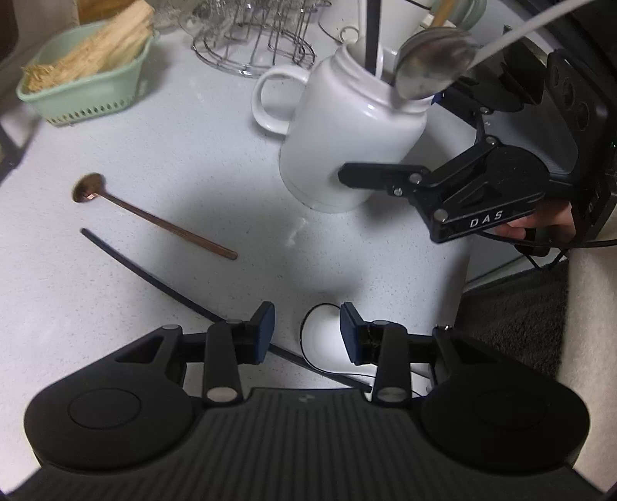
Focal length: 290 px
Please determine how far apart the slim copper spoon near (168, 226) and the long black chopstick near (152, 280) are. 4.2 centimetres
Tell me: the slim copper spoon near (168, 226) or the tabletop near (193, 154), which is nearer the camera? the slim copper spoon
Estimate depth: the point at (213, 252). 20.2 centimetres
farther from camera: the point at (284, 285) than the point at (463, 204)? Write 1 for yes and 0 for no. 1
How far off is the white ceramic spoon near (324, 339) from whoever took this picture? 20.1 centimetres
